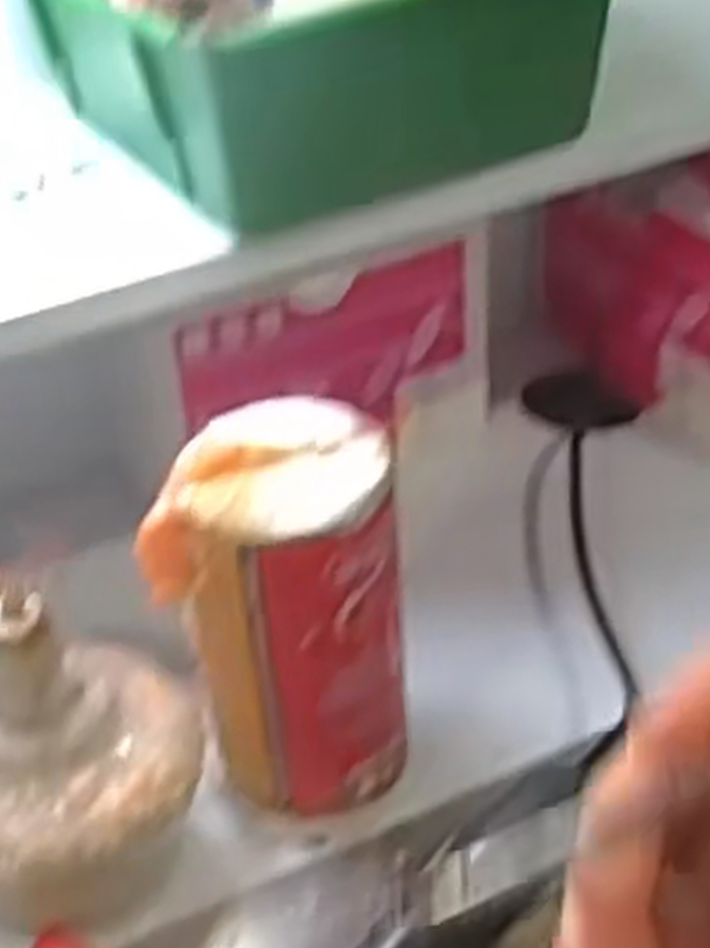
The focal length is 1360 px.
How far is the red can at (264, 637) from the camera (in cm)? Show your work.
Edges: (259, 401), (285, 822)
Real size ~ 13.2 cm
Apparent size = sqrt((285 - 259)**2 + (822 - 401)**2) = 422 px
Distance = focal length * real size / apparent size = 1360 * 13.2 / 422 = 42.5 cm
